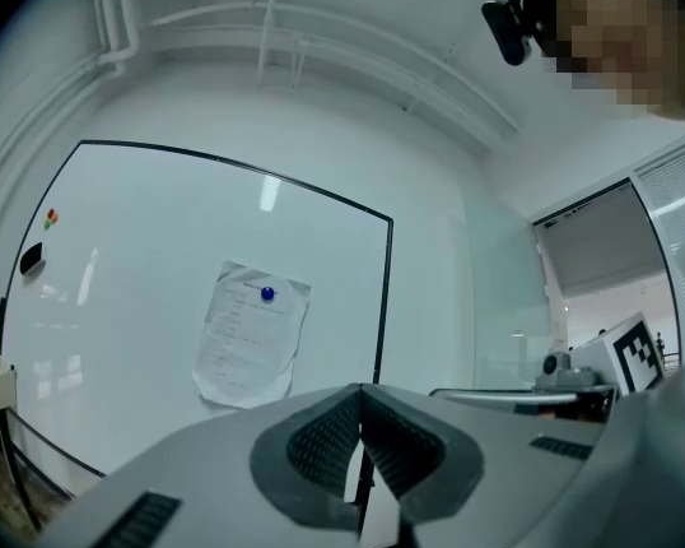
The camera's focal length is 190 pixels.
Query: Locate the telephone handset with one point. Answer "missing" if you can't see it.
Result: missing
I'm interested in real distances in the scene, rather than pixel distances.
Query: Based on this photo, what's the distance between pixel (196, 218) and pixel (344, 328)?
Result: Close to 44.8 cm.
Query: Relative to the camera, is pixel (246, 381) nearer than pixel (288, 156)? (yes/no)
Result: Yes.
